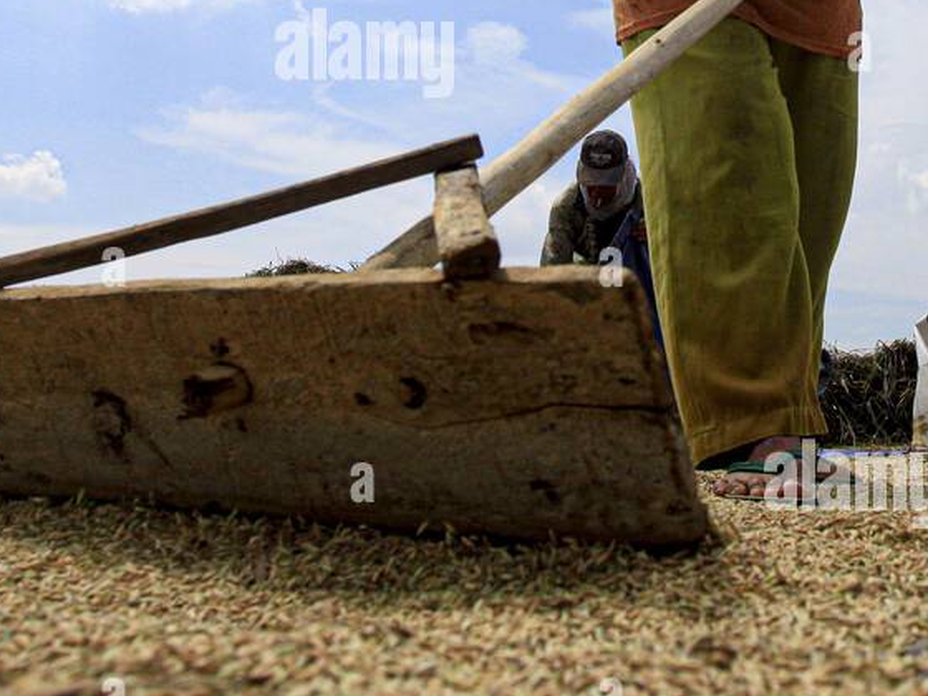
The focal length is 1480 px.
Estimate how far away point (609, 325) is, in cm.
136.3
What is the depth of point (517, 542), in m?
1.483
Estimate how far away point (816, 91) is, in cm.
234.9
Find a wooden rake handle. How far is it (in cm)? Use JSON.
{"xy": [613, 90], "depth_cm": 188.2}
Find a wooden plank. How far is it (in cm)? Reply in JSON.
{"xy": [322, 398], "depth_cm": 149.1}
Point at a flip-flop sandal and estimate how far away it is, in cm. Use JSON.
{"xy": [771, 473], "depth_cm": 202.9}
